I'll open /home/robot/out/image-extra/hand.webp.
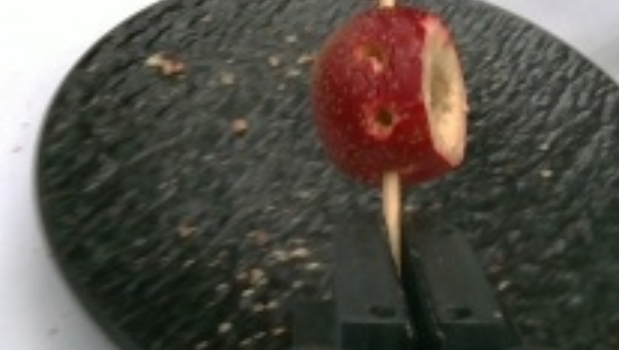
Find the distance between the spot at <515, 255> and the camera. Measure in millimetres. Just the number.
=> 198
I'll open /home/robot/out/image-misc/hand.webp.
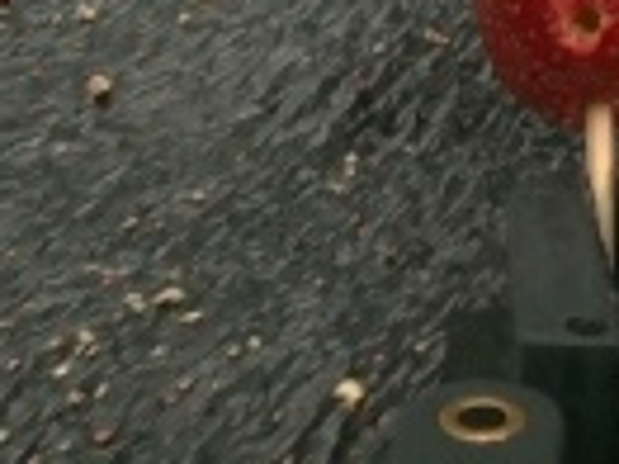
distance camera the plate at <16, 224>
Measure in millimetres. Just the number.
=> 191
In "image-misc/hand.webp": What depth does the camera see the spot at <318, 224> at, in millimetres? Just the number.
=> 192
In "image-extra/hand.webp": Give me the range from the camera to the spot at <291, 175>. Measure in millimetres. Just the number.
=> 214
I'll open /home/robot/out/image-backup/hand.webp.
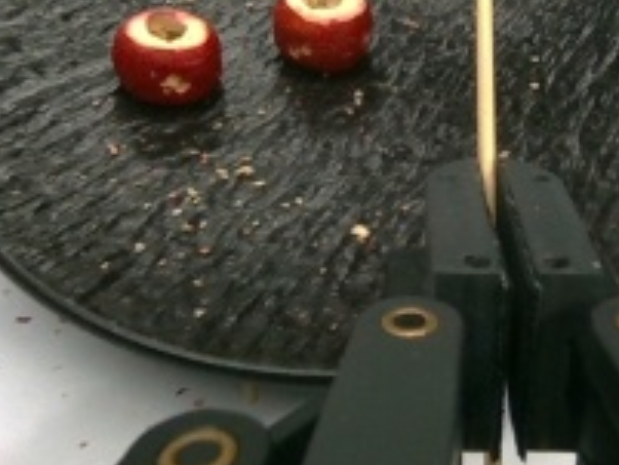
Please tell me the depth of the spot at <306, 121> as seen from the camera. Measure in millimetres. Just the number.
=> 194
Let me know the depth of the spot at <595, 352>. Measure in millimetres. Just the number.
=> 65
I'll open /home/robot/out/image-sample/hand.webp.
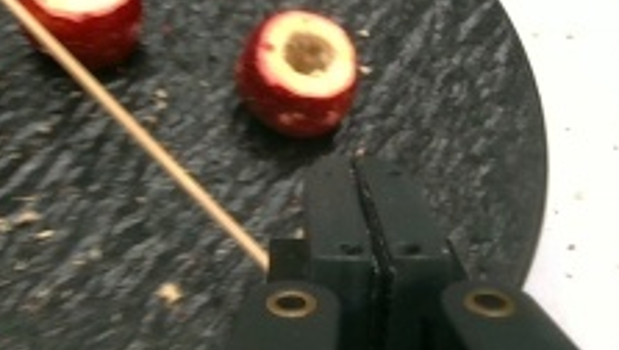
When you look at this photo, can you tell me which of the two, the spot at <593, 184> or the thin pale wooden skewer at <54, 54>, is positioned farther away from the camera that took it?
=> spot at <593, 184>
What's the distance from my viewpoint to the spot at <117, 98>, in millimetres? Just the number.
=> 152
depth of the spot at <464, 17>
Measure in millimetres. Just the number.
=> 175
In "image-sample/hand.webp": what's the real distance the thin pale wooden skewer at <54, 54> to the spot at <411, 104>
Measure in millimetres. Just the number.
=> 93
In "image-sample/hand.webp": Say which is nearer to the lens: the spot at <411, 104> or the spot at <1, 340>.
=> spot at <1, 340>
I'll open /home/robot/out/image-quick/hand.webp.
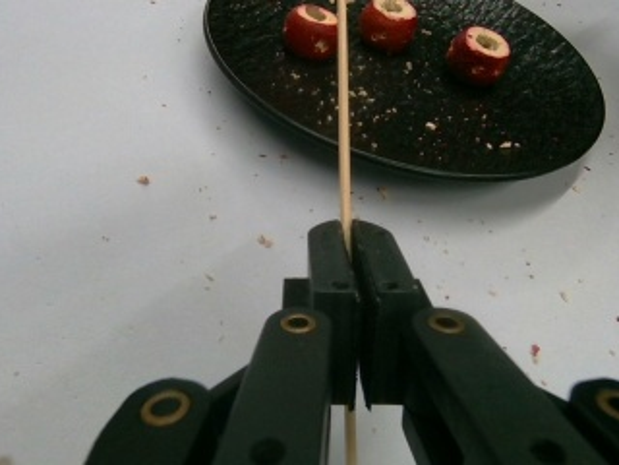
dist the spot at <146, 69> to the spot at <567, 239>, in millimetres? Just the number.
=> 210
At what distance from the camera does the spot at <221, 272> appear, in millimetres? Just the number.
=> 143
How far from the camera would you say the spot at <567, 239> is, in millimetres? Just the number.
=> 180
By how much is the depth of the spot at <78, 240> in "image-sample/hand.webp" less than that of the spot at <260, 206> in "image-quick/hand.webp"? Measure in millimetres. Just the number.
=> 34
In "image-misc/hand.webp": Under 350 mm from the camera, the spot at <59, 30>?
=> yes
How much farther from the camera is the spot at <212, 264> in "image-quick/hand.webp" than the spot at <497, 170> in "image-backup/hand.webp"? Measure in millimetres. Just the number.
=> 45
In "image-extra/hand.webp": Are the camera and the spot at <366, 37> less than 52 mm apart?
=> no
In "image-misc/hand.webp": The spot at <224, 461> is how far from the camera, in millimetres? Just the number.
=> 155
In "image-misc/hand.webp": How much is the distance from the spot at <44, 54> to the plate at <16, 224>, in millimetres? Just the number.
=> 46
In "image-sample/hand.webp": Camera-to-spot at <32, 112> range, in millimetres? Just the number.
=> 145
